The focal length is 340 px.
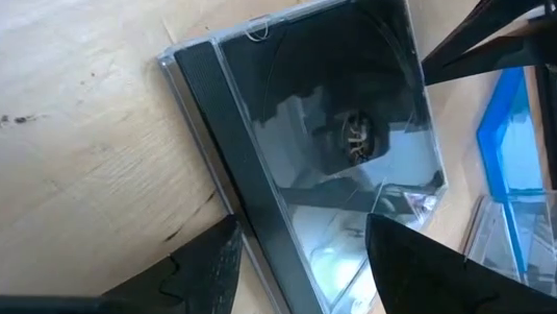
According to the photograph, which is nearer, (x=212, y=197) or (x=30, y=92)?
(x=30, y=92)

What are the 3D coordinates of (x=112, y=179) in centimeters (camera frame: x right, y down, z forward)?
(-4.0, 0.6, 7.9)

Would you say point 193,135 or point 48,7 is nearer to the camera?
point 48,7

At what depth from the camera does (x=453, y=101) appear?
0.248 metres

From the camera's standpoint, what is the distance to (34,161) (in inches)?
2.66

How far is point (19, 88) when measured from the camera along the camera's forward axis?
0.066m

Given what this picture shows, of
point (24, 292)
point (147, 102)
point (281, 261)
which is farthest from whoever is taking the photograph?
point (281, 261)

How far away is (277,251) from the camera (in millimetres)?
108

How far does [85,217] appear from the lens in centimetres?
7.4

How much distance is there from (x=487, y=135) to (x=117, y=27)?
29.9cm

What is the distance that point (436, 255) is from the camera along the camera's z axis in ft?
0.246

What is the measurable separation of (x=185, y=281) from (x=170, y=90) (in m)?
0.051

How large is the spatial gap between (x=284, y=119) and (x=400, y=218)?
0.089m

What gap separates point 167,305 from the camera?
52mm

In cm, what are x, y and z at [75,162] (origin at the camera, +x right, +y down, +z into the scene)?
(-4.6, 0.1, 7.3)

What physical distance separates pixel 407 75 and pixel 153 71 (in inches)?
5.07

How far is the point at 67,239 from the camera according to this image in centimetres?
7.1

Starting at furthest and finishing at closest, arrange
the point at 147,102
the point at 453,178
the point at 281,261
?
the point at 453,178, the point at 281,261, the point at 147,102

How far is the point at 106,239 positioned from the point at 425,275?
72 millimetres

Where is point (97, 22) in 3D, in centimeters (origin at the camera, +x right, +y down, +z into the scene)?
(-4.2, -3.1, 7.8)

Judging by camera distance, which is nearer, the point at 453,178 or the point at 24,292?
the point at 24,292

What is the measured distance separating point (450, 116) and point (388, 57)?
0.369 ft

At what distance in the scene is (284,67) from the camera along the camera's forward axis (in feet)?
0.373
